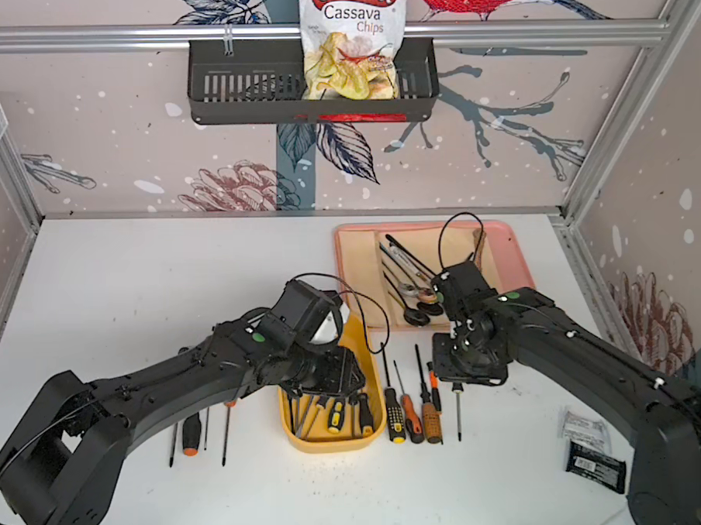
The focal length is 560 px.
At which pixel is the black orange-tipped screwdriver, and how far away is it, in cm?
(192, 430), 89.5 cm
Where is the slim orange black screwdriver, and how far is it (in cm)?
(411, 420), 91.2 cm
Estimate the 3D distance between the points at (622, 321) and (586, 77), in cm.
47.5
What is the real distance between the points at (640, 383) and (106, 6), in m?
0.910
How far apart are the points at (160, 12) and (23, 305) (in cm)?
60.2
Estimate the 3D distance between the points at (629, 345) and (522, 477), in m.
0.408
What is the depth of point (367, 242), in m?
1.172
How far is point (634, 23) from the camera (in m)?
0.943
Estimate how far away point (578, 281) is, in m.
1.121
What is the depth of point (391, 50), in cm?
87.1
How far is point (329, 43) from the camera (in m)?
0.857
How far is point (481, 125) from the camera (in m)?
1.149
